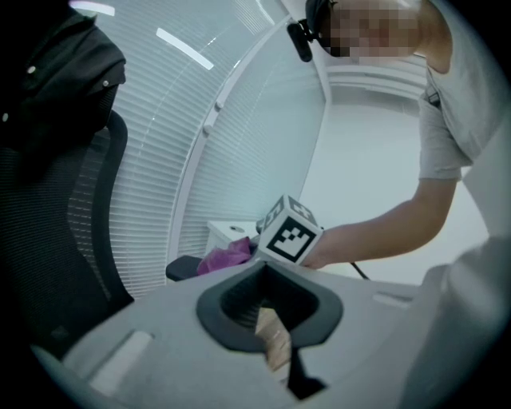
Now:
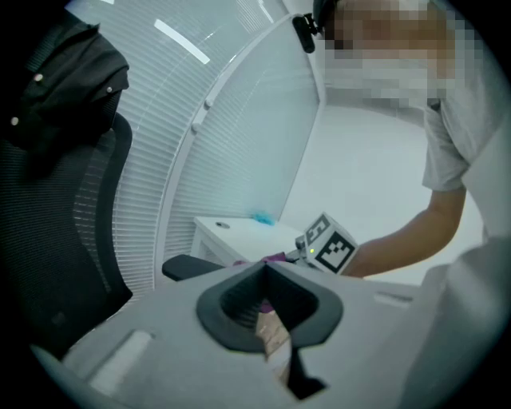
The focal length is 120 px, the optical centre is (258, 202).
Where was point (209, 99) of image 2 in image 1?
[220, 100]
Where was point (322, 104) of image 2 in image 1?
[328, 103]
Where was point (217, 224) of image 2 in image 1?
[231, 228]
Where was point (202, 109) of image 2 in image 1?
[213, 111]
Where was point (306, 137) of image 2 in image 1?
[315, 137]
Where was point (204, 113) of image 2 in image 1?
[215, 114]
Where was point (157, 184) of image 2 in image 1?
[169, 189]
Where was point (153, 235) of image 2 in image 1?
[166, 240]
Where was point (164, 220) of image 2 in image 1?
[176, 225]
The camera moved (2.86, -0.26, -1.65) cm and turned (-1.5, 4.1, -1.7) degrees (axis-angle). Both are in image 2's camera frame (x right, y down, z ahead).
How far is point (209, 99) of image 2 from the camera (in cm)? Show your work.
Same point in image 1: (220, 100)
Lens distortion: too large to triangulate
Estimated depth ≈ 36.7 cm
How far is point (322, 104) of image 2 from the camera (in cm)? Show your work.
Same point in image 1: (328, 103)
Lens distortion: too large to triangulate
Estimated depth ≈ 133.7 cm
